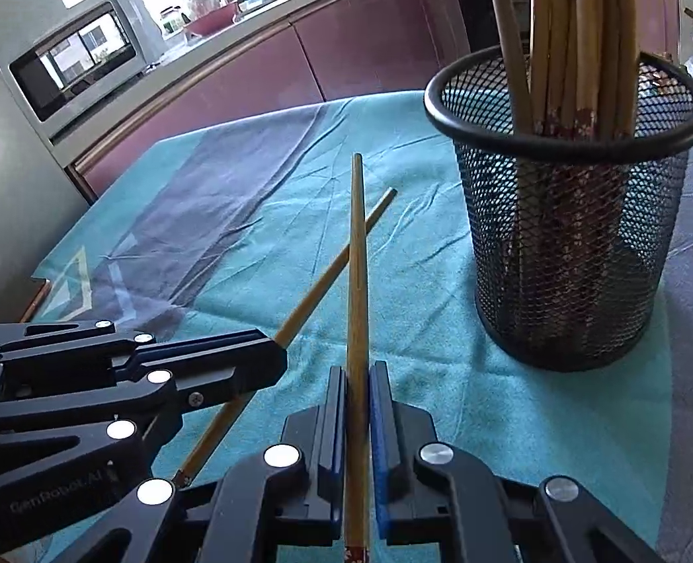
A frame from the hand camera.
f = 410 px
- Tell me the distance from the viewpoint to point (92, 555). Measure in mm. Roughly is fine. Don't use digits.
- forty-seven millimetres
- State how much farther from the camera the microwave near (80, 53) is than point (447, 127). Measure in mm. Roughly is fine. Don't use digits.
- five hundred forty-four millimetres
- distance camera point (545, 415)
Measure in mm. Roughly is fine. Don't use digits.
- one hundred twenty-five millimetres
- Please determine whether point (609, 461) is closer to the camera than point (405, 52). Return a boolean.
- true
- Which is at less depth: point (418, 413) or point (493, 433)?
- point (418, 413)
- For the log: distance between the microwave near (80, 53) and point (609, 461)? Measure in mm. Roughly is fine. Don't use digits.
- one thousand eighteen millimetres
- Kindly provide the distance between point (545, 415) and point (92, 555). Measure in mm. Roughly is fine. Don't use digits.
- one hundred thirty-eight millimetres
